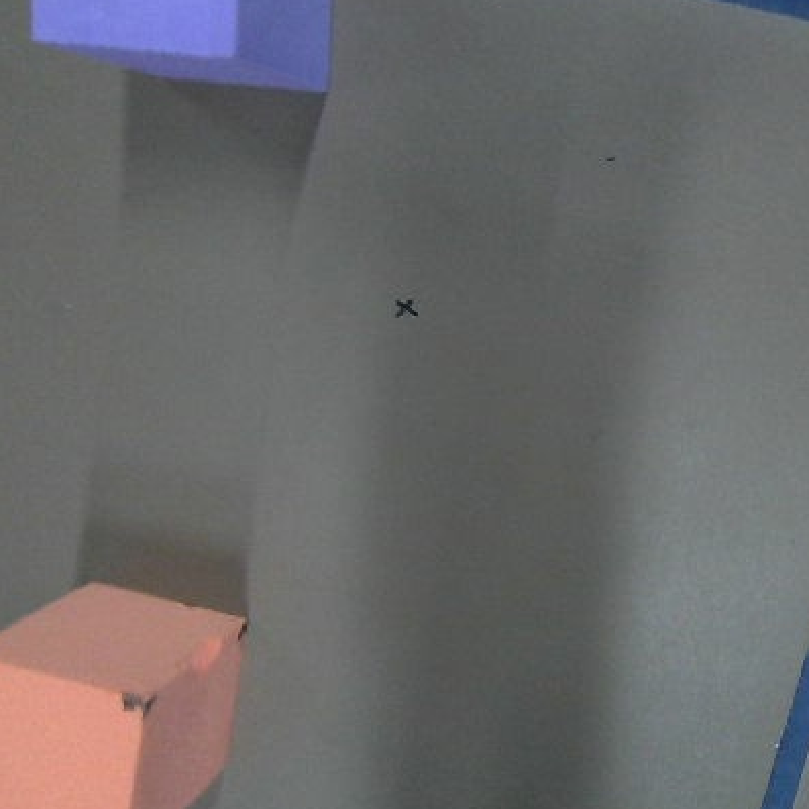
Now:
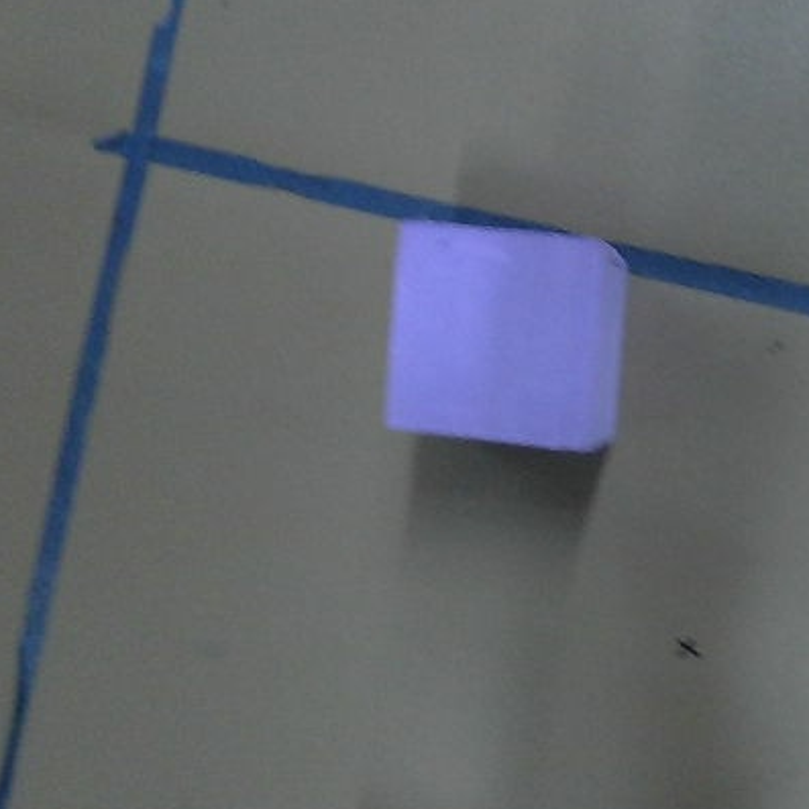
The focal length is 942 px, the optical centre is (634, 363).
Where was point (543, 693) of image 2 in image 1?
[267, 359]
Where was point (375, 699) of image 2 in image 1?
[103, 369]
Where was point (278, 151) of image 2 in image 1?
out of view
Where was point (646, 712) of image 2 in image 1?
[371, 374]
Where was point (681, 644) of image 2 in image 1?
[401, 306]
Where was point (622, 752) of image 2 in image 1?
[348, 415]
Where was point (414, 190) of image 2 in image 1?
out of view
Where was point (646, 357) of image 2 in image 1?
[358, 4]
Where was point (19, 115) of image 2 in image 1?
out of view
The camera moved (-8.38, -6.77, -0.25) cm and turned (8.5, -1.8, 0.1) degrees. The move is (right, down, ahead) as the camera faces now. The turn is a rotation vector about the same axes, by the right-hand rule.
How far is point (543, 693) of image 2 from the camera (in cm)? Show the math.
Match in image 1: (267, 359)
Lens distortion: small
Corrected for the turn = (267, 359) rotated by (-8.5, 1.8, -0.1) degrees = (297, 500)
Shift in x = 297 - 543 = -246 px
Pixels from centre = 297 - 634 = -337 px
Depth = (focal length * move right - pixels from centre * move ahead) / shift = (942 * (-8.38) - (-337) * (-0.25)) / (-246) = (-7893.96 - 84.25) / (-246) = -7978.21 / (-246) = 32.4 cm
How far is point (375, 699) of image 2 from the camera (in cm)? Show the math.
Match in image 1: (103, 369)
Lens distortion: small
Corrected for the turn = (103, 369) rotated by (-8.5, 1.8, -0.1) degrees = (135, 510)
Shift in x = 135 - 375 = -240 px
Pixels from centre = 135 - 634 = -499 px
Depth = (focal length * move right - pixels from centre * move ahead) / shift = (942 * (-8.38) - (-499) * (-0.25)) / (-240) = (-7893.96 - 124.75) / (-240) = -8018.71 / (-240) = 33.4 cm
